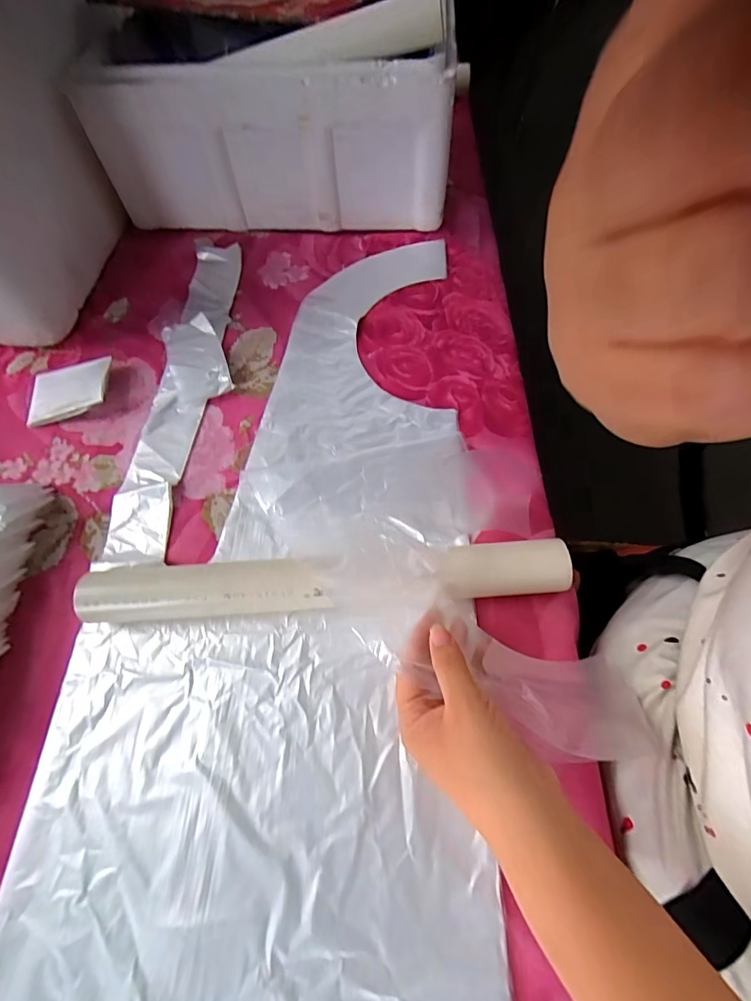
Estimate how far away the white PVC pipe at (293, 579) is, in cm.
33.2
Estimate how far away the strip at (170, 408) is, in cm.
43.9
